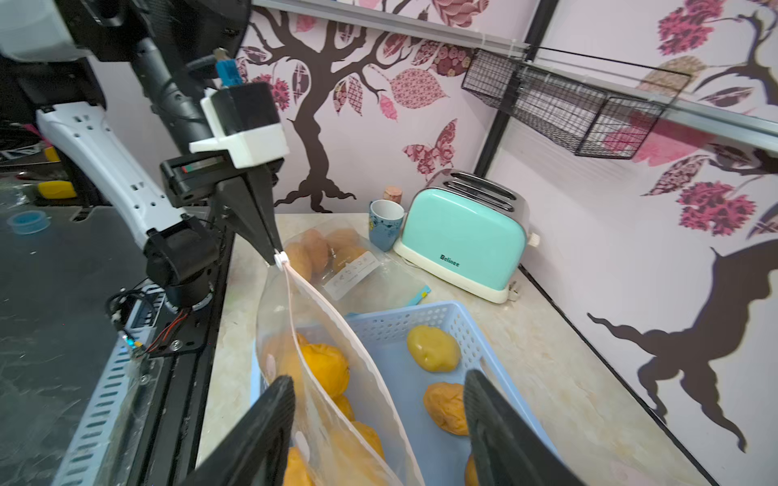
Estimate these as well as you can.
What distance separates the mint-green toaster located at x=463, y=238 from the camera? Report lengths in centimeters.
Its depth is about 57 centimeters.
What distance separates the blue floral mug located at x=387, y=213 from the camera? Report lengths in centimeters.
Its depth is about 66 centimeters.
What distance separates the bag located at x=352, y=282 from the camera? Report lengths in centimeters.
Its depth is about 53 centimeters.
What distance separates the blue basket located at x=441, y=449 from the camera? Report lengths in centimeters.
Its depth is about 37 centimeters.
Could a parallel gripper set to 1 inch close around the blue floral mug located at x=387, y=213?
no
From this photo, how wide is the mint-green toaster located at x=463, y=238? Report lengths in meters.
Looks like 0.24 meters.
